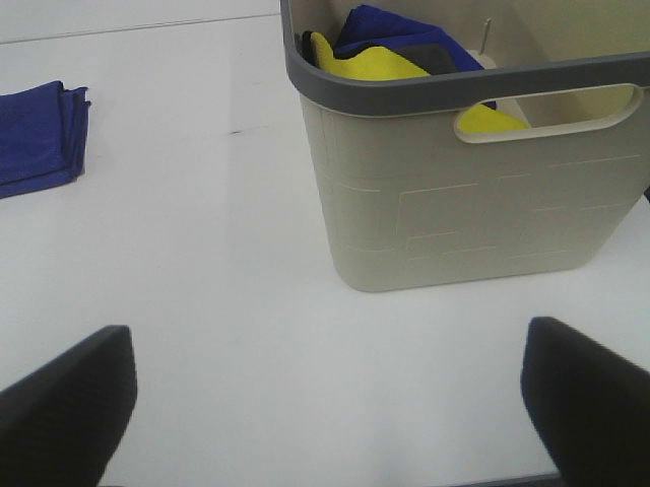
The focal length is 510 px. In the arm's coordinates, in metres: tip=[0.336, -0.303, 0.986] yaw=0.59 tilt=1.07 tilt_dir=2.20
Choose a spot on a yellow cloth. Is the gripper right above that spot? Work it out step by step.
Yellow cloth: pixel (376, 63)
Where the gripper would land: below the image
Error right in the image ≈ 0.046 m
Error up in the image ≈ 0.389 m
Image right, in the arm's axes = (cos(yaw), sin(yaw)) = (cos(0.59), sin(0.59)) = (0.831, 0.556)
Image up, in the arm's axes = (-sin(yaw), cos(yaw)) = (-0.556, 0.831)
Move = error right * image right + error up * image up = 0.046 * (0.831, 0.556) + 0.389 * (-0.556, 0.831) = (-0.178, 0.349) m
New position = tip + move = (0.336, -0.303) + (-0.178, 0.349) = (0.158, 0.046) m
Length of the move = sqrt((-0.178)^2 + 0.349^2) = 0.392 m
Lined up (within 0.02 m)? 0.392 >= 0.02, so no
